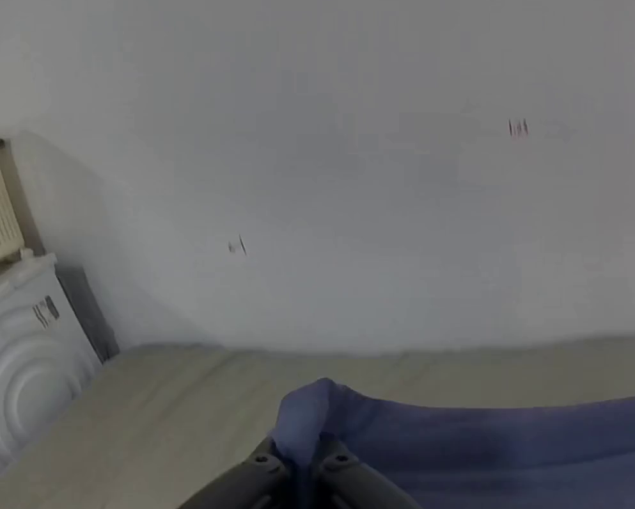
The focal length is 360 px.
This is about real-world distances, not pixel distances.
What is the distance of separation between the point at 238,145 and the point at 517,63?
59.0 cm

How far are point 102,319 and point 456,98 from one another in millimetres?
1271

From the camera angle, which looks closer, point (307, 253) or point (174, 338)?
point (307, 253)

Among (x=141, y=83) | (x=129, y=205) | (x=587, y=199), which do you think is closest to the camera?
(x=587, y=199)

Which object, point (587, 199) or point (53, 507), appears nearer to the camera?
point (53, 507)

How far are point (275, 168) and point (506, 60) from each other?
515 millimetres

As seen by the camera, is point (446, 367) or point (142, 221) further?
point (142, 221)

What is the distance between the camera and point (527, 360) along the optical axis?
0.648 metres

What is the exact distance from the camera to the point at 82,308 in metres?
1.151

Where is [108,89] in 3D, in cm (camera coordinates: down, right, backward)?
(-43.4, -52.7, -77.4)

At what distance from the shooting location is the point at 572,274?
2.216 feet

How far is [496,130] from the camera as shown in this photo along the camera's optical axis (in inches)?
24.24

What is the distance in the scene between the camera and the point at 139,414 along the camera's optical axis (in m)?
0.693

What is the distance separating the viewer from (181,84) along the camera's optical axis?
730 millimetres

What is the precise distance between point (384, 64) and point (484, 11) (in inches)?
8.73

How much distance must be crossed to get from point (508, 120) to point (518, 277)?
1.079 ft

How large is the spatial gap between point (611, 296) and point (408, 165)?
0.567 metres

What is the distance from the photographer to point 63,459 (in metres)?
0.564

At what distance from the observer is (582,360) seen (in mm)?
602

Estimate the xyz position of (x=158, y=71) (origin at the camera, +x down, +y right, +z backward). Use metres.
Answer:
(-0.432, -0.360, -0.728)

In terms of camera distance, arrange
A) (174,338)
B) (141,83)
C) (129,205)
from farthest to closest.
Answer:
1. (174,338)
2. (129,205)
3. (141,83)

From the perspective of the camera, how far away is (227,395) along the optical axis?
723mm

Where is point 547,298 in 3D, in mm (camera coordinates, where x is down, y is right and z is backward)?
(89, 517, -712)
